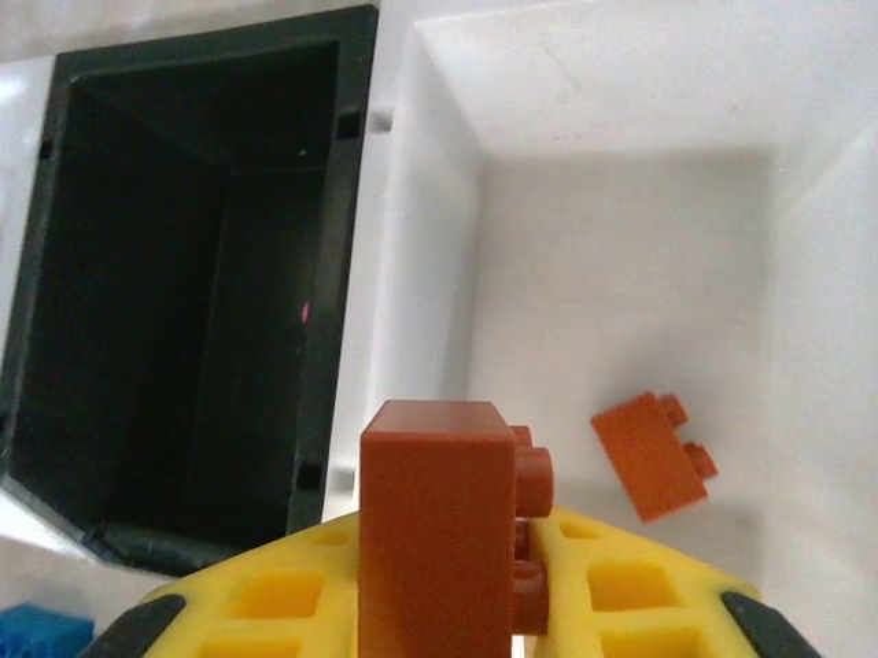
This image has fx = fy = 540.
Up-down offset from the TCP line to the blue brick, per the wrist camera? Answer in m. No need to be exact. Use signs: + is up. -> -0.15
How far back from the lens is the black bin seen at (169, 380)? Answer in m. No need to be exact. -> 0.22
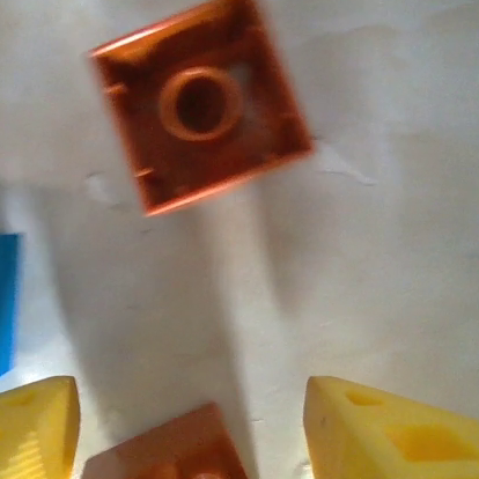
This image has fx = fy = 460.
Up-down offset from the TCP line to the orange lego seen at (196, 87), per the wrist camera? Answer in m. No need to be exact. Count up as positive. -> 0.06
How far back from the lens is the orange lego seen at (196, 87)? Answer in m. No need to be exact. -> 0.09
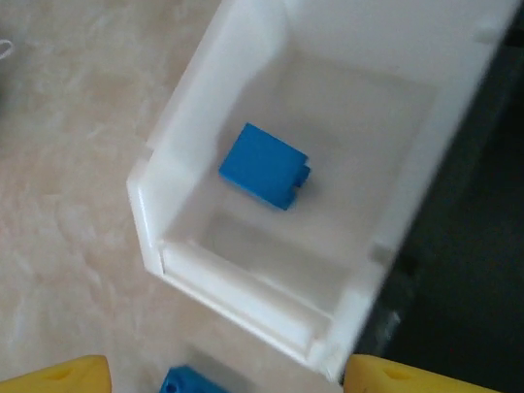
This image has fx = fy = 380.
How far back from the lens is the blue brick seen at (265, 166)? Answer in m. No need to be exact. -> 0.21
